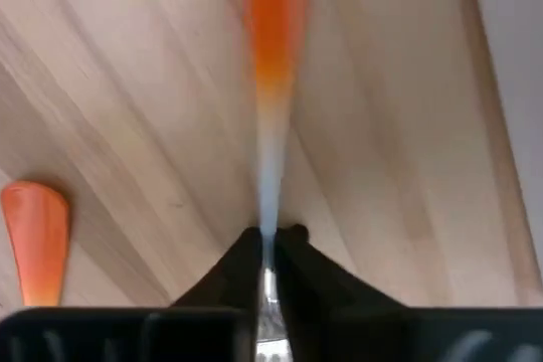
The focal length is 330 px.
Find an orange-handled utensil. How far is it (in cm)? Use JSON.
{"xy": [33, 205], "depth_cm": 9.1}
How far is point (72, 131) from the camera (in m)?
0.087
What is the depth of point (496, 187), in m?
0.088
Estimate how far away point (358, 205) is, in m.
0.091
